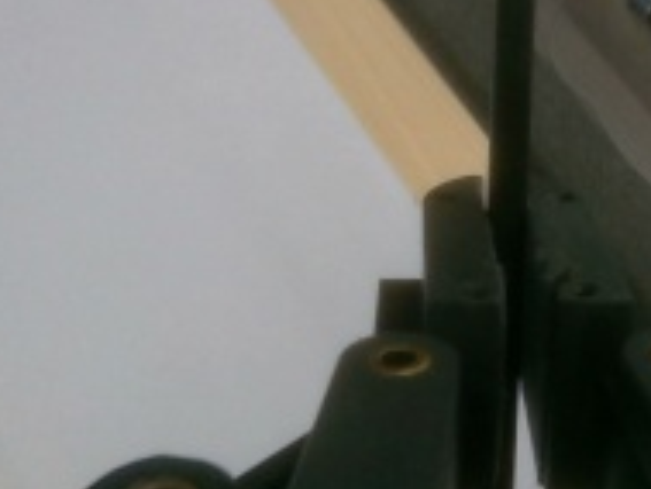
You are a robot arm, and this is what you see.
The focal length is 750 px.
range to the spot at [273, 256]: 34.2 cm
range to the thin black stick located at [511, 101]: 8.9 cm
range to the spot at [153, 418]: 29.0 cm
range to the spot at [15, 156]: 32.7 cm
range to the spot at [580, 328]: 7.2 cm
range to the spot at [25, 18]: 36.6 cm
